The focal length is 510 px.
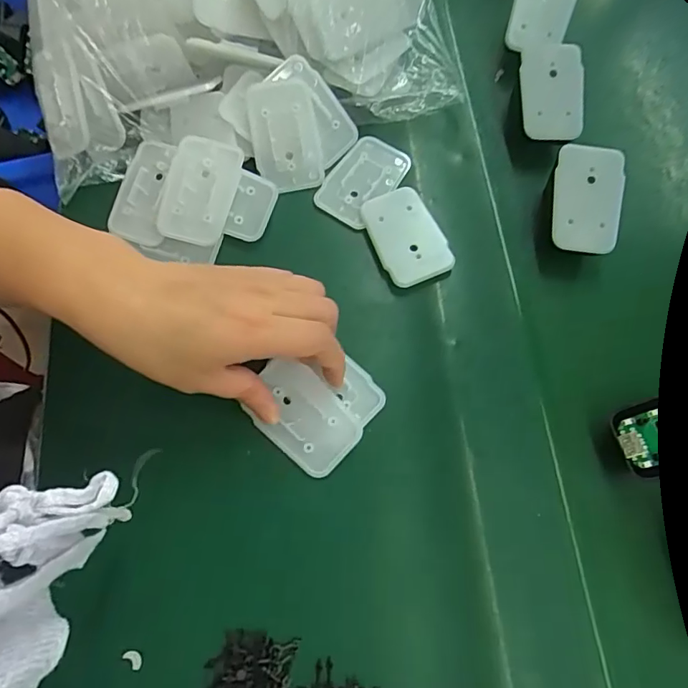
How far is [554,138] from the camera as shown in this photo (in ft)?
1.141

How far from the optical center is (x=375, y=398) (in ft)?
0.995

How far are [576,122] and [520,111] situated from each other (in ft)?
0.124

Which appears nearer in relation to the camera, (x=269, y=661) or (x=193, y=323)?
(x=193, y=323)

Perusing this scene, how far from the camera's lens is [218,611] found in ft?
0.904

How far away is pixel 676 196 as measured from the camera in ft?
1.169

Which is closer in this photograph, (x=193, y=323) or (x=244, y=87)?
(x=193, y=323)

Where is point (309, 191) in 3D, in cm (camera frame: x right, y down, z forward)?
(-2.3, -10.5, 34.9)

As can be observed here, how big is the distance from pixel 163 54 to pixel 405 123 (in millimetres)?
166

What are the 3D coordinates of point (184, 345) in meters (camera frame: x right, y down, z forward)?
(-0.074, 0.001, 0.234)

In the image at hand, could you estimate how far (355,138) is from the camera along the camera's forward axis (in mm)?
351

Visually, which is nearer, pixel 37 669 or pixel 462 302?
pixel 37 669

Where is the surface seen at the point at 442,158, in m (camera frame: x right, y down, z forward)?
(0.067, -0.127, 0.347)

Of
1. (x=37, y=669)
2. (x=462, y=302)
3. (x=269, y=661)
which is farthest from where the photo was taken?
(x=462, y=302)

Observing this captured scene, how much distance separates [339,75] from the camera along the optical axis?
1.117 feet

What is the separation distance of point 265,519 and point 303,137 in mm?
244

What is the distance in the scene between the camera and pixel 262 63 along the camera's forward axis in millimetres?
333

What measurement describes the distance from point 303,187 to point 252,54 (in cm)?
8.7

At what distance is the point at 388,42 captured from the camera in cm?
34.6

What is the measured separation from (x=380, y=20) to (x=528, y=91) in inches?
4.32

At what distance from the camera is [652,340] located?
339 mm

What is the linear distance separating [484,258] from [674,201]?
5.71 inches

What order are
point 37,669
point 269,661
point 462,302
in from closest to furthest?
point 37,669
point 269,661
point 462,302
